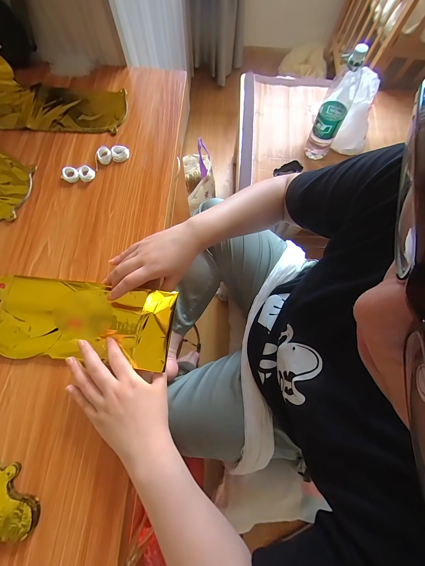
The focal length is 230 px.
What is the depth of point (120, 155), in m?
0.451
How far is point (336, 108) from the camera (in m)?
0.712
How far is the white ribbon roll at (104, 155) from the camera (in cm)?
45.4
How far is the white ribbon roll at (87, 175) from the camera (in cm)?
44.3
